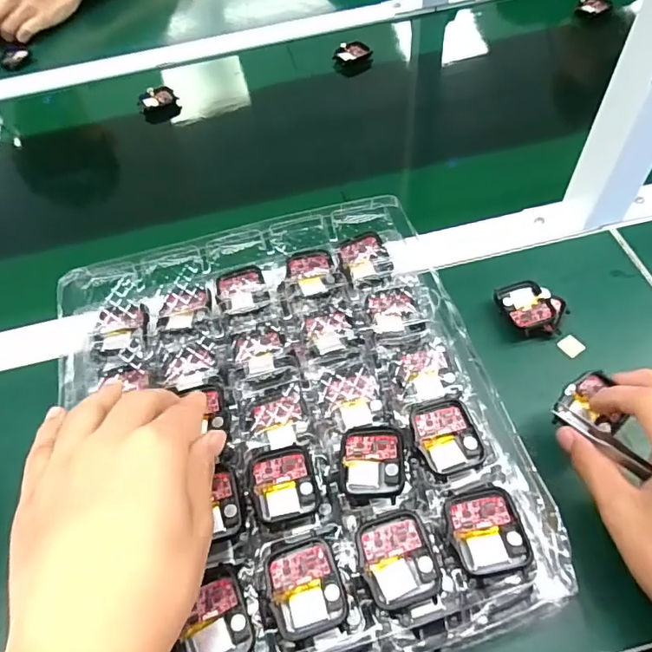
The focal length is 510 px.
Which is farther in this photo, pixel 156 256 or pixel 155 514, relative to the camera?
pixel 156 256

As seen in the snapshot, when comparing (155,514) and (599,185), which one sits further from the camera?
(599,185)

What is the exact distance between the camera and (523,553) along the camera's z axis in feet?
0.850

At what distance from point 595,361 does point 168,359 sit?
0.318 metres

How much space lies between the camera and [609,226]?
464mm

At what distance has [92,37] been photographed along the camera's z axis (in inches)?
33.39

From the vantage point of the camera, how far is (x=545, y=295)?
0.406 meters

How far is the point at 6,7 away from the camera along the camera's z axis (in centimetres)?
72.2

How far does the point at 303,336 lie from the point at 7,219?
0.991 meters

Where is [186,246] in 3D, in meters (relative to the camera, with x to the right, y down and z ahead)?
(-0.106, -0.061, 0.389)

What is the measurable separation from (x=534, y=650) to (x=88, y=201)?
1161 millimetres

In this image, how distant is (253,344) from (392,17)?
59.3 cm

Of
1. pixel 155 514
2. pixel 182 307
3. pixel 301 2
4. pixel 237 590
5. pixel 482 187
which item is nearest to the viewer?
pixel 155 514

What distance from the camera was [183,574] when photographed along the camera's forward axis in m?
0.210

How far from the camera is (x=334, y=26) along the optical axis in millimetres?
719

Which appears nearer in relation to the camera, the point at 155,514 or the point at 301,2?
the point at 155,514

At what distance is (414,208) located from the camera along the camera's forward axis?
35.16 inches

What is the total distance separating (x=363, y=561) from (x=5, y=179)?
43.68 inches

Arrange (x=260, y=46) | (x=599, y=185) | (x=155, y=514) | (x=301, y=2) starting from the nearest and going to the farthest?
1. (x=155, y=514)
2. (x=599, y=185)
3. (x=260, y=46)
4. (x=301, y=2)

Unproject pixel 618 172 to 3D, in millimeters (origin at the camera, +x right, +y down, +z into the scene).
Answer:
(236, -124, 410)

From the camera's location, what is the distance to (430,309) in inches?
14.24

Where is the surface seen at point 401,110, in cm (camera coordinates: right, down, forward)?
(12.1, -34.4, 81.3)

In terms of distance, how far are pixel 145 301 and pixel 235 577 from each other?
20.7cm
